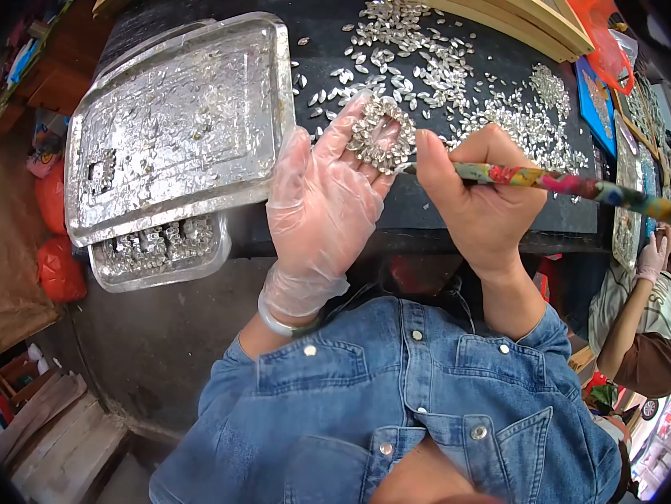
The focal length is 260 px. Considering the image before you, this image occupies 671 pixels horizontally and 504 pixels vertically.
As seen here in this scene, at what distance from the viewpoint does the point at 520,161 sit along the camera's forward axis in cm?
10.1

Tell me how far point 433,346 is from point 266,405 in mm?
167

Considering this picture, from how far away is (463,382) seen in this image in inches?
7.40

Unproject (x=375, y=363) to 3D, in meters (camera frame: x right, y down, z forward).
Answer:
(0.037, 0.102, 0.219)

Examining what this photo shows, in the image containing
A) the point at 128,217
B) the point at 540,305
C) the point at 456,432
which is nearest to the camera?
the point at 456,432

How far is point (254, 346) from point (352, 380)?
133 mm

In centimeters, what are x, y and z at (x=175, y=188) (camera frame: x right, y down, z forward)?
(-14.9, -6.0, 20.3)

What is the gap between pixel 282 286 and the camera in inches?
8.11

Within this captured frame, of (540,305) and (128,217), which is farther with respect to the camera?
(540,305)

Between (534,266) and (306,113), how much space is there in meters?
0.497

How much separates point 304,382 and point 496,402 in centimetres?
16.9

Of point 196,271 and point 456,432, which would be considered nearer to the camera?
point 456,432

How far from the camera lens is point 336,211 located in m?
0.190

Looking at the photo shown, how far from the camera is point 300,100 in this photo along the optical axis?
0.694 feet

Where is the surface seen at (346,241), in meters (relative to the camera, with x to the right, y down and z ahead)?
(0.009, -0.009, 0.202)

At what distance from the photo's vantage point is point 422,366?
0.207 m

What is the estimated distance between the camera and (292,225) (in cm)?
16.3

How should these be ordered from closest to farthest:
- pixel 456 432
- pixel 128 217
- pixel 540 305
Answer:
pixel 456 432, pixel 128 217, pixel 540 305

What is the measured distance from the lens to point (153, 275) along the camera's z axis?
0.697ft

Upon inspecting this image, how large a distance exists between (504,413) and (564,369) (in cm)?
10.9

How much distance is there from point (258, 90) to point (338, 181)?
120 mm

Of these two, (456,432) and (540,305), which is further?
(540,305)

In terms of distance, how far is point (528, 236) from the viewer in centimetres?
25.0
